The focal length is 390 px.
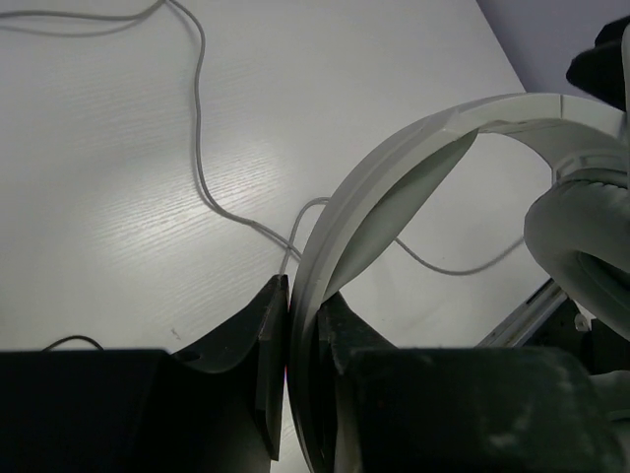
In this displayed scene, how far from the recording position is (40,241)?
0.30 meters

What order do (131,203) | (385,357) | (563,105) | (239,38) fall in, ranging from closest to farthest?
(385,357) → (563,105) → (131,203) → (239,38)

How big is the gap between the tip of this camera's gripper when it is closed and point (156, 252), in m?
0.23

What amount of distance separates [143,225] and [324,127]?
0.752 feet

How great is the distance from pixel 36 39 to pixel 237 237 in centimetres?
24.6

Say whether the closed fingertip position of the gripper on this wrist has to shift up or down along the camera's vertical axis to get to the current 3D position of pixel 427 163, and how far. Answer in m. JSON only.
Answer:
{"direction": "up", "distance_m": 0.040}

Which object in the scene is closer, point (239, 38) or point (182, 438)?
point (182, 438)

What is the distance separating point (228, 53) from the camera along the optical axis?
41.8cm

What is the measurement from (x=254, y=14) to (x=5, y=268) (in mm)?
364

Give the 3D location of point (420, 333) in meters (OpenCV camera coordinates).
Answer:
(0.118, 0.104, 0.439)

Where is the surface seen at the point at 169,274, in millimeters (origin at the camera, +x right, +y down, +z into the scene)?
(-130, 28, 337)

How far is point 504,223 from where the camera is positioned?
21.55 inches

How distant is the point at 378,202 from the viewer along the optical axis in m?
0.12

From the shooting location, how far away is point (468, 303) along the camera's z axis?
18.95 inches

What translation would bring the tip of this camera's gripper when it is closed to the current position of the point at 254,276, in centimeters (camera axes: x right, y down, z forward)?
(-5.5, 1.7, 22.1)

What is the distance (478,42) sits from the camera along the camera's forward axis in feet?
2.07

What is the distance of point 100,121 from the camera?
34.3 cm

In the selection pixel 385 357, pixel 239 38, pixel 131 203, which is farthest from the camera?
pixel 239 38

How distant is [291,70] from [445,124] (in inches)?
15.15

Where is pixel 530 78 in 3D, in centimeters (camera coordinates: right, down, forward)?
(37.2, -28.7, 66.8)

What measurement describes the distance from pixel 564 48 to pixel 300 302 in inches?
28.43

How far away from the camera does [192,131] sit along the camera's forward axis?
37.9 cm

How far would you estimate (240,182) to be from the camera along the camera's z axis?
1.270 feet

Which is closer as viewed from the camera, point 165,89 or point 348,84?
point 165,89

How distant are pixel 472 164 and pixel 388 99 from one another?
156 millimetres

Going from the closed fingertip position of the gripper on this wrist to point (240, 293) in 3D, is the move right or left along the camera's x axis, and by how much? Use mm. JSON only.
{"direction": "left", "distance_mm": 66}

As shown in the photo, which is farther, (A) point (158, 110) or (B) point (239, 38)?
(B) point (239, 38)
